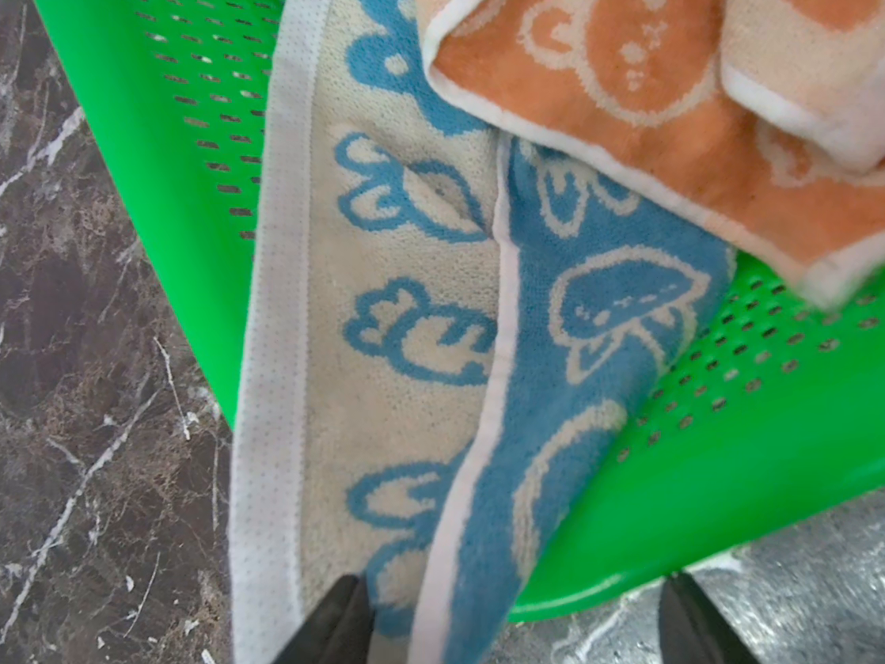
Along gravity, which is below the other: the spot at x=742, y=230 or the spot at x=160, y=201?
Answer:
spot at x=742, y=230
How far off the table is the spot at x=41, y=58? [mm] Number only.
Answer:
0
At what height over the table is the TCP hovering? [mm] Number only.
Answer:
108
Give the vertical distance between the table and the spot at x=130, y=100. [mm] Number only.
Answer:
96
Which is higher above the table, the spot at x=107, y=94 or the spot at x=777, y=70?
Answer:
spot at x=107, y=94
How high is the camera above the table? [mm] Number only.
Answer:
192
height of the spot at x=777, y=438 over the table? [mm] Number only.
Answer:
84
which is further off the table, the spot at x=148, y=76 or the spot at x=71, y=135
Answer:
spot at x=148, y=76
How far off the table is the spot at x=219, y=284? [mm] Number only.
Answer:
97
